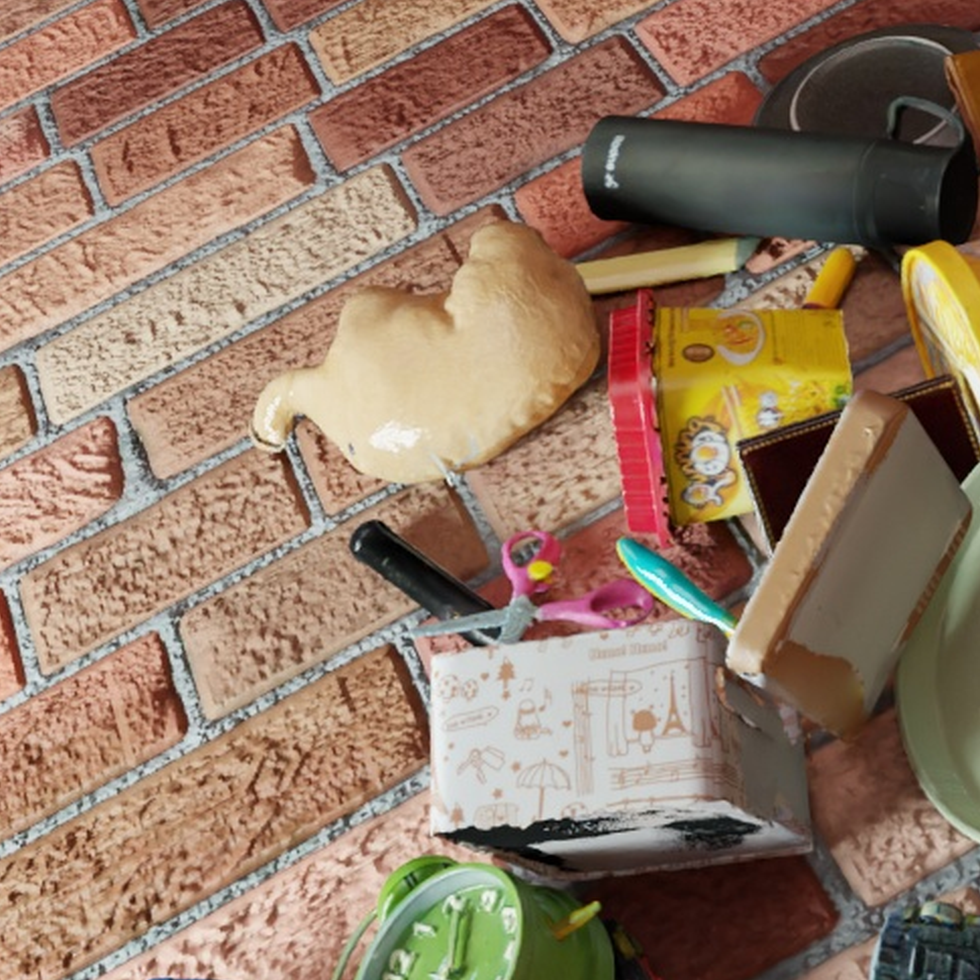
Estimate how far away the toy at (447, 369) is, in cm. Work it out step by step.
Edge pixels: (257, 442), (580, 275)
Actual size ≈ 21.5 cm
Apparent size = sqrt((580 - 257)^2 + (442 - 275)^2) = 364 px
Focal length ≈ 1850 px
Distance from the camera = focal length * actual size / apparent size = 1850 * 21.5 / 364 = 109.3 cm
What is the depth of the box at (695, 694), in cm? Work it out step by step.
Edge pixels: (433, 831), (967, 504)
Actual size ≈ 27.6 cm
Apparent size = sqrt((967 - 433)^2 + (831 - 504)^2) = 626 px
Distance from the camera = focal length * actual size / apparent size = 1850 * 27.6 / 626 = 81.6 cm
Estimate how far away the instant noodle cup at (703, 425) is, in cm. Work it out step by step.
Edge pixels: (651, 293), (651, 539)
Actual size ≈ 13.1 cm
Apparent size = 539 - 293 = 246 px
Distance from the camera = focal length * actual size / apparent size = 1850 * 13.1 / 246 = 98.5 cm
